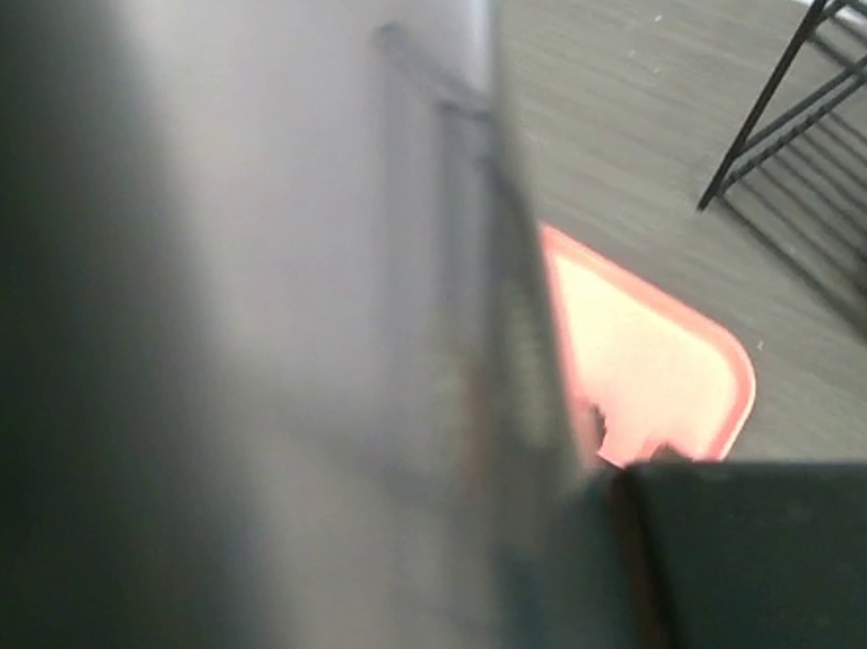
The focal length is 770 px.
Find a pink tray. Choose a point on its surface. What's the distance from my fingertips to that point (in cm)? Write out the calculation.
Where the fingertips would meet: at (372, 345), depth ≈ 14.9 cm
Pink tray: at (668, 376), depth ≈ 40.1 cm
Forward = object depth − fingertip depth = 40.1 − 14.9 = 25.2 cm
Right of the fingertips ≈ 15.1 cm
Down from the fingertips ≈ 4.7 cm
Distance = √(forward² + right² + down²) = √(25.2² + 15.1² + 4.7²) = 29.8 cm
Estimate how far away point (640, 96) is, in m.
0.50
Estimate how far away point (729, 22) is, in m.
0.53
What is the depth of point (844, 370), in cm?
40.1
